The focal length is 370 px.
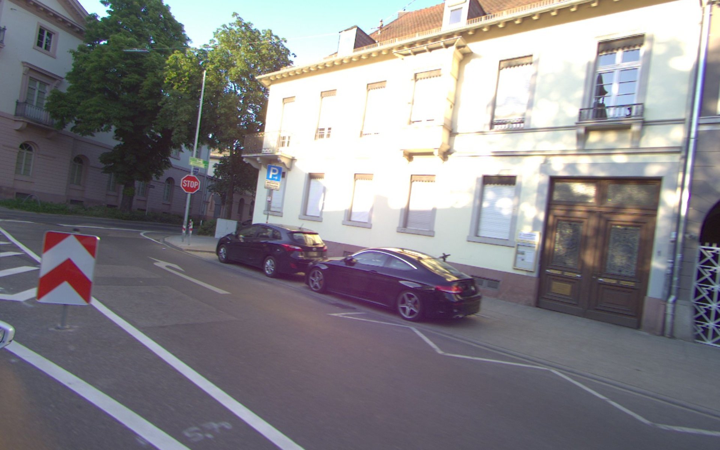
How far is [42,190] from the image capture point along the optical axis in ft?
89.1

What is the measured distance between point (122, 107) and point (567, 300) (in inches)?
1095

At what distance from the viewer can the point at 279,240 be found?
10.8m

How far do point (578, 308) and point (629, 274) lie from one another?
4.77ft

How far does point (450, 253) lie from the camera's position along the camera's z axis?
40.2ft

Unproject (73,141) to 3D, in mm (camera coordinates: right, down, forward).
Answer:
(-21830, -6799, 28068)

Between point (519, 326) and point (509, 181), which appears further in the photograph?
point (509, 181)

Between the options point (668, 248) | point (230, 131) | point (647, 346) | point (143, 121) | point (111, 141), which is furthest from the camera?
point (111, 141)

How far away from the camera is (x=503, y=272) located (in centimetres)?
1112

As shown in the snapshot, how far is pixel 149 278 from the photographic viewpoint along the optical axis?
7.74m

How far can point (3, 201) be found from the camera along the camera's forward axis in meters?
22.3

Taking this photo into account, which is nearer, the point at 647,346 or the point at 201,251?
the point at 647,346

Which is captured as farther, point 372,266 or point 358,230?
point 358,230

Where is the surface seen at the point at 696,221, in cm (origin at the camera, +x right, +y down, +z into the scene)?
(774, -30, 856)

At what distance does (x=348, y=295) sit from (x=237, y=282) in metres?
2.79

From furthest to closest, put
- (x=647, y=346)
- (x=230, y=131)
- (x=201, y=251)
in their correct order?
(x=230, y=131), (x=201, y=251), (x=647, y=346)

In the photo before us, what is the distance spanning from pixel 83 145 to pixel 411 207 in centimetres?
3002

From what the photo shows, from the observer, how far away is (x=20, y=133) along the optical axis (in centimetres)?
2541

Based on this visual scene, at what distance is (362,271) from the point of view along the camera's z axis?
848 centimetres

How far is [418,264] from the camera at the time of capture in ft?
26.0

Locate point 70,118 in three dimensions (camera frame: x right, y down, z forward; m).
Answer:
(-18.80, -7.23, 23.91)

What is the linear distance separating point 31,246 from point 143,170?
20575mm

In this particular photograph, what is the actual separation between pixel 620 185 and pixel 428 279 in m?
6.20
